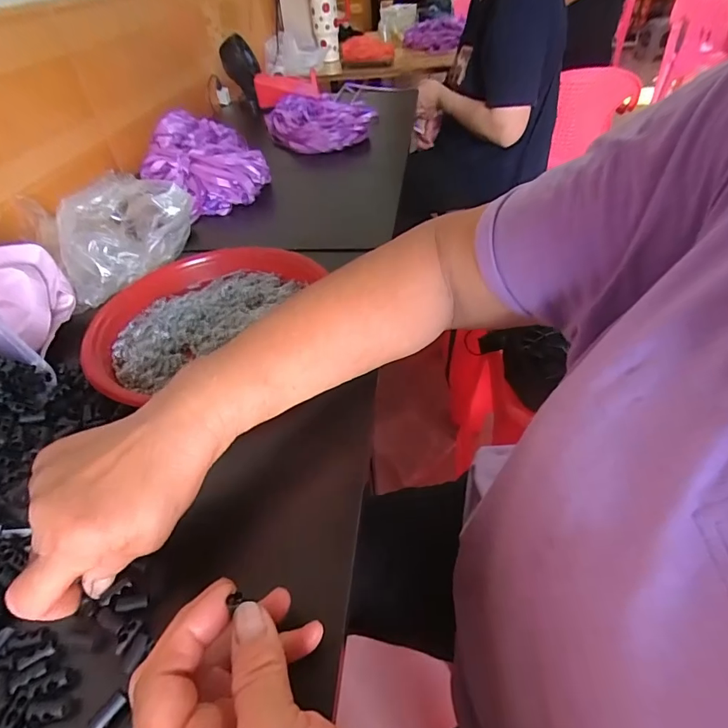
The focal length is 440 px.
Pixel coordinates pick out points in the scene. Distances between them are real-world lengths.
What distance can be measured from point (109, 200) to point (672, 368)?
0.559m

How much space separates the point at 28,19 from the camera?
55.6 centimetres

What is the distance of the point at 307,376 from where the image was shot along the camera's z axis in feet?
0.981

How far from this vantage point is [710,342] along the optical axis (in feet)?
0.622

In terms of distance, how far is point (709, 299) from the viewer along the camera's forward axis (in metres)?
0.191

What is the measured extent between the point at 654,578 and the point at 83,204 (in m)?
0.593

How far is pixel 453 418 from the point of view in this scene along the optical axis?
120.5 centimetres

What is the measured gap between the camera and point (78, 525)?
22.0 centimetres

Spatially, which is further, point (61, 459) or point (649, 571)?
point (61, 459)

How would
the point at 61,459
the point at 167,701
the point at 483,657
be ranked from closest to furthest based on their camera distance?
the point at 167,701 → the point at 61,459 → the point at 483,657

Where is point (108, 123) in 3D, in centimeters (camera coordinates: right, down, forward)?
(-65.4, -61.5, 113.1)

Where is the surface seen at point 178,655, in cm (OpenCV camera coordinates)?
(-8.0, 12.6, 19.1)

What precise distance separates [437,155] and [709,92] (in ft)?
3.202

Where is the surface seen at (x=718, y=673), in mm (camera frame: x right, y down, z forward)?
(129, 112, 161)

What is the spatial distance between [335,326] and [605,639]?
0.219 meters

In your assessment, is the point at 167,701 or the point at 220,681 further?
the point at 220,681

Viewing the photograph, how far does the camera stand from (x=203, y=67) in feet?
3.296

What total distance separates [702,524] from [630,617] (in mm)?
51

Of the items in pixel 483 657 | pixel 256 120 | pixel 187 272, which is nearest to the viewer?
pixel 483 657

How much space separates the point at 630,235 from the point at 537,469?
14.0 cm

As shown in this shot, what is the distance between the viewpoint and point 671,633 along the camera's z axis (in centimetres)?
17.6

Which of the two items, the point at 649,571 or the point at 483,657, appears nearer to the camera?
the point at 649,571

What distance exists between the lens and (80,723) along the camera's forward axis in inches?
9.05
